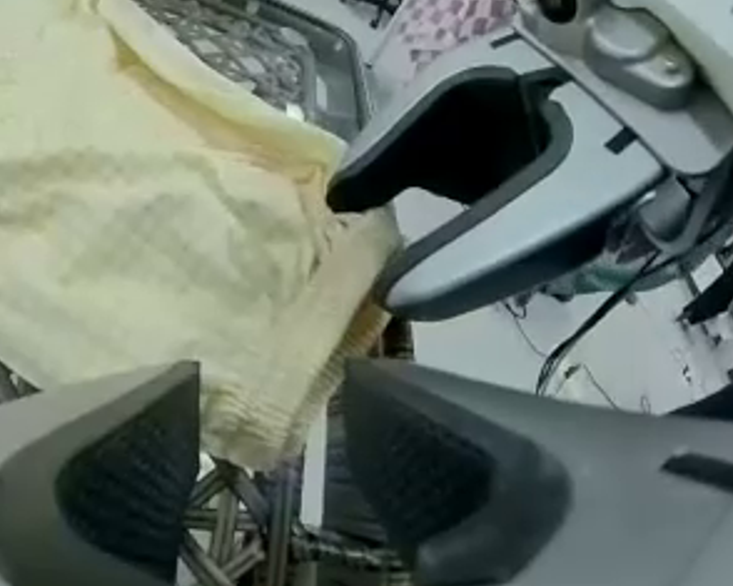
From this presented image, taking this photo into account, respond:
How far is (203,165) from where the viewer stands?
0.125m

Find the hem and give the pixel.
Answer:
[260,405]

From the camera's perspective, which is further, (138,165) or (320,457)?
(320,457)

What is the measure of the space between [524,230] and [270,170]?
101mm

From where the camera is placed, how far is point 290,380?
0.114m

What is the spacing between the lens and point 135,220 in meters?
0.101

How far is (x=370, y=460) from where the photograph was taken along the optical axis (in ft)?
0.326

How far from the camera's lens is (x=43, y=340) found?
0.277 ft

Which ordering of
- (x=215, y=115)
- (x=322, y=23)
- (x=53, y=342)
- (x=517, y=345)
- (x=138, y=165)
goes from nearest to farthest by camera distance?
1. (x=53, y=342)
2. (x=138, y=165)
3. (x=215, y=115)
4. (x=322, y=23)
5. (x=517, y=345)

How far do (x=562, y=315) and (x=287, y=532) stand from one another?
1.799 m

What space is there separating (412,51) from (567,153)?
5.752 feet

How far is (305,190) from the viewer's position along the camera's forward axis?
0.155 m

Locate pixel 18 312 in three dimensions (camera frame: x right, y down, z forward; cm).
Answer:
(-9.7, 1.3, 8.2)

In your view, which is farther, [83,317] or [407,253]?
[407,253]

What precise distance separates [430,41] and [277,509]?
1.717m

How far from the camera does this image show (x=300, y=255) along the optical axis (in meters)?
0.138

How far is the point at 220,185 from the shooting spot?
0.125 meters

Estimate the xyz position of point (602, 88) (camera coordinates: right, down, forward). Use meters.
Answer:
(0.083, -0.061, 0.110)
